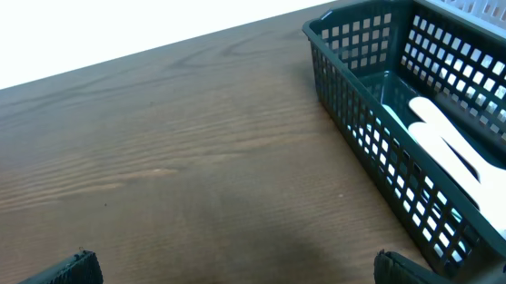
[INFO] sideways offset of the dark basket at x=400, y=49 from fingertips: 0.19 m to the right
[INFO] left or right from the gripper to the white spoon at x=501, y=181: right
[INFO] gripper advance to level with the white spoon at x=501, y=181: 0.13 m
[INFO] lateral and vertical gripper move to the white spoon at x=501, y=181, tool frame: 0.21 m to the right; 0.04 m down
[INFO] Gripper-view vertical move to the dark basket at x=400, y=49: up
